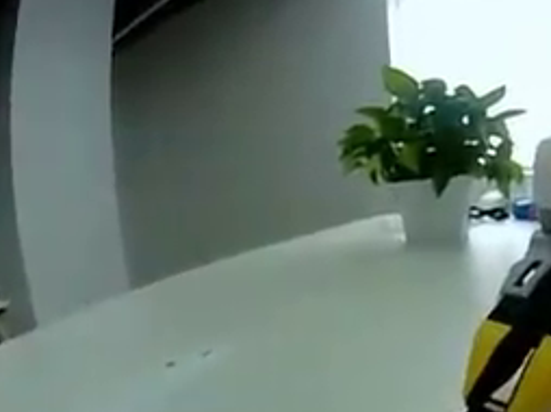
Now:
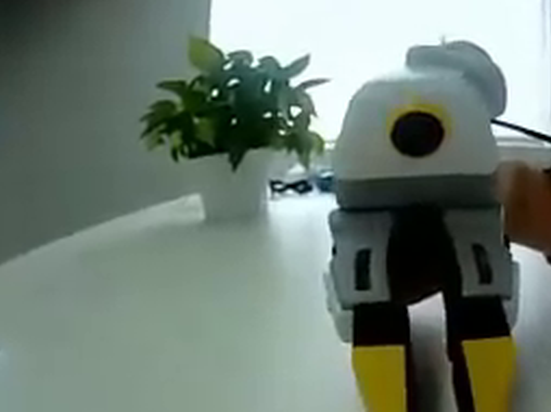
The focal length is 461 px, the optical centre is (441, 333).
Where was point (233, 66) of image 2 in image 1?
[427, 94]
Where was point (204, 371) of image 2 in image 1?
[439, 391]
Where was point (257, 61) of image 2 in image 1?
[452, 90]
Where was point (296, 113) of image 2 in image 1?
[496, 143]
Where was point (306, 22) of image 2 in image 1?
[486, 50]
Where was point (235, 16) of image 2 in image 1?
[413, 43]
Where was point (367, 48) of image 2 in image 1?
[549, 76]
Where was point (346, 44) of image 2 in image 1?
[527, 72]
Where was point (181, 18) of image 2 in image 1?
[359, 45]
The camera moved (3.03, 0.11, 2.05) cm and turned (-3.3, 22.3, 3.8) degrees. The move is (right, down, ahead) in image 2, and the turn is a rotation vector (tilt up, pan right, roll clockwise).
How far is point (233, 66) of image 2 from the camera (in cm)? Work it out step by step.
In image 1: (427, 94)
Lens distortion: too large to triangulate
Depth by eye ≈ 71.3 cm
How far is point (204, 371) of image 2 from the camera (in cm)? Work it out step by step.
In image 1: (439, 391)
Lens distortion: too large to triangulate
Depth by eye ≈ 24.2 cm
